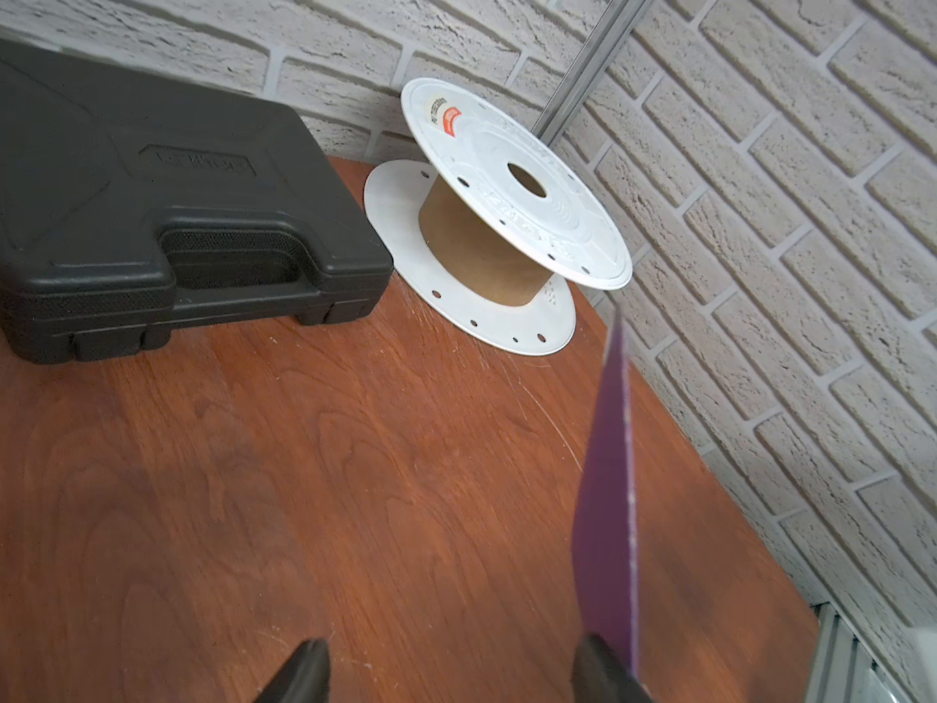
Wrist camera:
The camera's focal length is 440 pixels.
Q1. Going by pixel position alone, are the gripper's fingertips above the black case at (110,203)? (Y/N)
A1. N

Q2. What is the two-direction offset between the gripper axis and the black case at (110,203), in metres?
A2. left: 0.19 metres, then up: 0.07 metres

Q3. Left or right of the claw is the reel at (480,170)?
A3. right

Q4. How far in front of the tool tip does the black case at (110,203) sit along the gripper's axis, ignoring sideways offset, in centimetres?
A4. 19 centimetres

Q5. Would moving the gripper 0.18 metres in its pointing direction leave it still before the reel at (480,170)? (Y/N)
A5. Y

